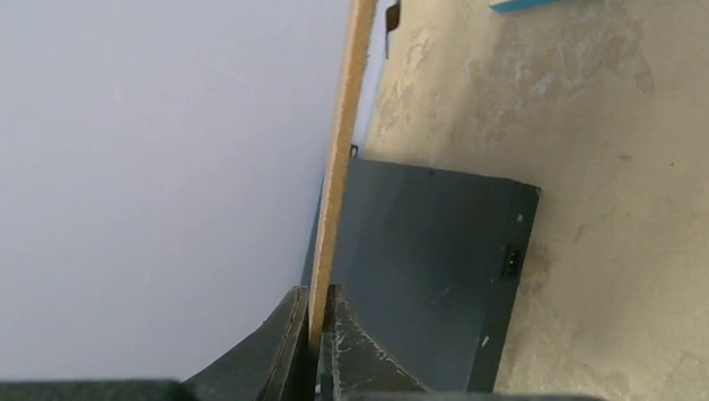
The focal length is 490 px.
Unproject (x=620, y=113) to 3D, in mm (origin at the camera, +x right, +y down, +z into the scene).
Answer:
(218, -71, 402)

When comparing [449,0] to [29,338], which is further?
[449,0]

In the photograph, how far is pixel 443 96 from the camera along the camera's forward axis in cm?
55.9

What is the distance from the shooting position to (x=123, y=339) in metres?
0.54

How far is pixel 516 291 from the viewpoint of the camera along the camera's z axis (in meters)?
0.45

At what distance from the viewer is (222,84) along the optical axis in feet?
1.82

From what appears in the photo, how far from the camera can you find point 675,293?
0.35 m

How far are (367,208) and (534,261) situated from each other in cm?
19.8

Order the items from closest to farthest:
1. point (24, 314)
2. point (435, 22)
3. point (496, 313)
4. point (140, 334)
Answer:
1. point (496, 313)
2. point (24, 314)
3. point (140, 334)
4. point (435, 22)

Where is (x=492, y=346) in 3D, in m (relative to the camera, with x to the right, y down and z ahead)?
(0.124, 0.131, 0.434)

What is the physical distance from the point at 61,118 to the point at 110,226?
120mm

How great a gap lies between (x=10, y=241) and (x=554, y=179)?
0.52m

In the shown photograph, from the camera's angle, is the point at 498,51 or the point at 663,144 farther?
the point at 498,51

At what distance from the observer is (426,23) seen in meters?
0.60

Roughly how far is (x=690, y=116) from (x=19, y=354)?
2.111 ft

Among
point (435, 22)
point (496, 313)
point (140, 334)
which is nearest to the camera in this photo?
point (496, 313)

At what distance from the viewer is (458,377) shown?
0.43 m

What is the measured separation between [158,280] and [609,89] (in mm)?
496

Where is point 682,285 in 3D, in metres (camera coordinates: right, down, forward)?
(0.235, 0.061, 0.348)

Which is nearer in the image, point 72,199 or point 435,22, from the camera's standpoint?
point 72,199

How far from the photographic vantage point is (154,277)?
546 mm

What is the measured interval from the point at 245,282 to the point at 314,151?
0.624 ft

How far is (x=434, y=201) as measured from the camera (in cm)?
48.5
